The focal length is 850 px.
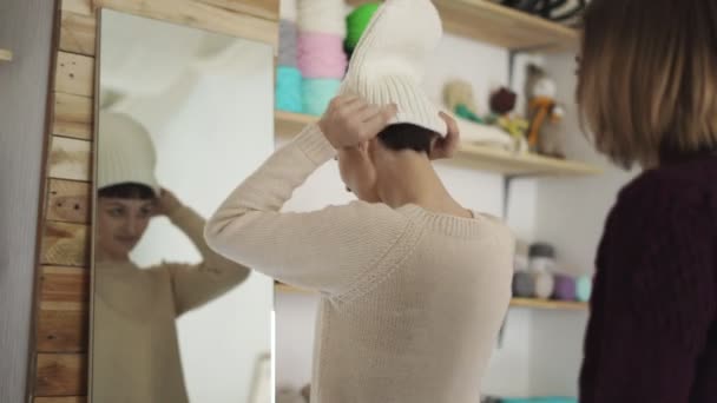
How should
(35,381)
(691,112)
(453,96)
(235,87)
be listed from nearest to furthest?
(691,112) < (35,381) < (235,87) < (453,96)

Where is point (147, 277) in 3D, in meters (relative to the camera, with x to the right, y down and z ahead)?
(-0.41, 0.15, 1.64)

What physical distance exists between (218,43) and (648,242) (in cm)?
124

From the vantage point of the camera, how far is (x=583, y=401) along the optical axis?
2.56 ft

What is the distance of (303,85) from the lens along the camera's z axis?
1994 millimetres

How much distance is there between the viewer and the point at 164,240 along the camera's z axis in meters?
1.67

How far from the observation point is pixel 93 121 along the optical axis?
1.61 metres

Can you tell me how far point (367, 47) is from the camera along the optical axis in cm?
128

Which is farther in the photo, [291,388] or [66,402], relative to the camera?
[291,388]

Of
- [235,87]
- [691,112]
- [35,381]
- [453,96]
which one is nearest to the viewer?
[691,112]

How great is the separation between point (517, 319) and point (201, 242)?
1.24 m

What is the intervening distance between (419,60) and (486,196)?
1.25 metres

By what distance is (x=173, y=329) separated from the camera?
5.44 ft

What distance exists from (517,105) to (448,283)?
1.64 metres

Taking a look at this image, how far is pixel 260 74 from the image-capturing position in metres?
1.82

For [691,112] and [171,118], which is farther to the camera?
[171,118]

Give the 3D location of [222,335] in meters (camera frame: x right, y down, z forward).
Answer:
(-0.27, 0.27, 1.71)

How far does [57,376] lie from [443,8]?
4.47ft

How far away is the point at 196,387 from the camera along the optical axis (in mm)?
1671

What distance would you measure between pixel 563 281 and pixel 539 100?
55cm

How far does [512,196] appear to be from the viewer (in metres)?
2.63

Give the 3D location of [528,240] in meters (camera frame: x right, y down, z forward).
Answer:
(0.54, 0.12, 2.67)

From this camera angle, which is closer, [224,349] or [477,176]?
[224,349]
